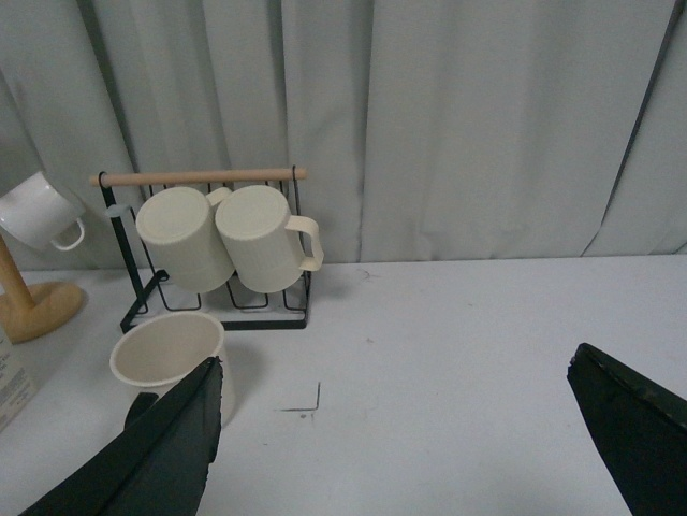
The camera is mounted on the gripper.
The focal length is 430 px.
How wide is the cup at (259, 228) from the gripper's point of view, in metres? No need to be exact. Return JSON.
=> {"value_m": 0.09}
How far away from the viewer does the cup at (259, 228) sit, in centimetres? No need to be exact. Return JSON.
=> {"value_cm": 42}
